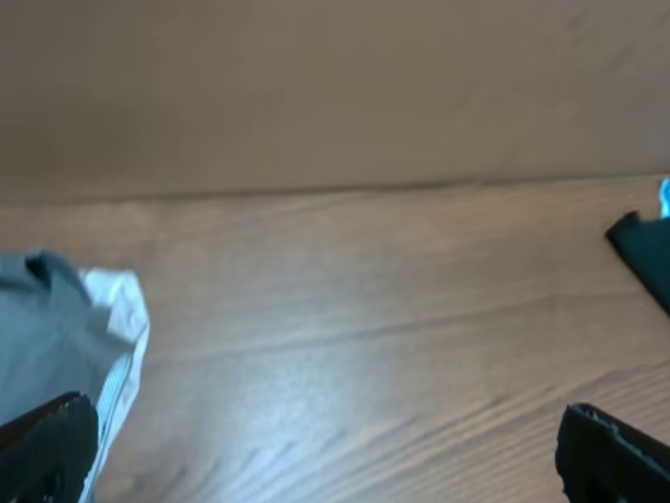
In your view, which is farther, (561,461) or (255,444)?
(255,444)

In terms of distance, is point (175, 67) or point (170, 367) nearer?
point (175, 67)

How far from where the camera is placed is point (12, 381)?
0.317 meters

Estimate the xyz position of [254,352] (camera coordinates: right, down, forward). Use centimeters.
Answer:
(-7.7, 9.7, 46.2)

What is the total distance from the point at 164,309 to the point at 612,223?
0.599m

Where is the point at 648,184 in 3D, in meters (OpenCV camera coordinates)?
(0.475, -0.102, 0.733)

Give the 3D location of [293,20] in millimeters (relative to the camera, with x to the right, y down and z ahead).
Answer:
(-28, -153, 319)

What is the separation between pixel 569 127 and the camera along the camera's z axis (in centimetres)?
55.6

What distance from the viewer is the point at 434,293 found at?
0.547 meters

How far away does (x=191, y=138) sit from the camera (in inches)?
16.26

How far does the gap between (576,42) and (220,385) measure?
1.423 feet

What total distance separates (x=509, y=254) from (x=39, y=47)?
1.704 feet

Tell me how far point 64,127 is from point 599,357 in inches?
23.81

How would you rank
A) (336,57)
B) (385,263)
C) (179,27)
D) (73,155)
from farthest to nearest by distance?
1. (385,263)
2. (73,155)
3. (336,57)
4. (179,27)

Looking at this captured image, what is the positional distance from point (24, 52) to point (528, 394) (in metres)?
0.545

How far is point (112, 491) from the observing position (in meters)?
0.384

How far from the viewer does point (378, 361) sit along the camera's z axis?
1.623ft

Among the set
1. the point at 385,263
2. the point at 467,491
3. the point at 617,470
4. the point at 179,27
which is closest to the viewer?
the point at 617,470

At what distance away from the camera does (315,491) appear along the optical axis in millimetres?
428

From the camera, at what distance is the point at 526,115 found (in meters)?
0.508

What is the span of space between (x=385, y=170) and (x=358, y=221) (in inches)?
2.55

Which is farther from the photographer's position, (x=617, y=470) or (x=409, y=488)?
(x=409, y=488)

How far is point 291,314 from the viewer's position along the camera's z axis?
48.8 cm
